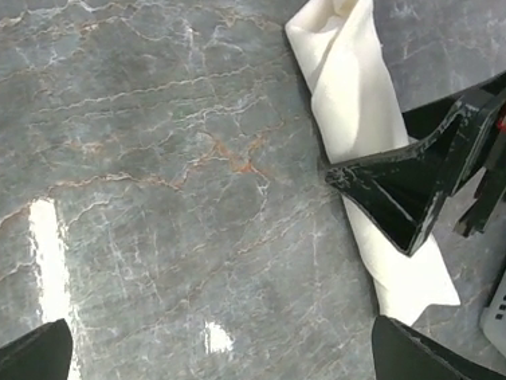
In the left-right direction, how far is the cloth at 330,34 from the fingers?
right 6.2 cm
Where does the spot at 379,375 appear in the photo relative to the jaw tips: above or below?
below
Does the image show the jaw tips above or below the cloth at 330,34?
below
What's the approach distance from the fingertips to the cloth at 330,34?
approx. 21.4 cm
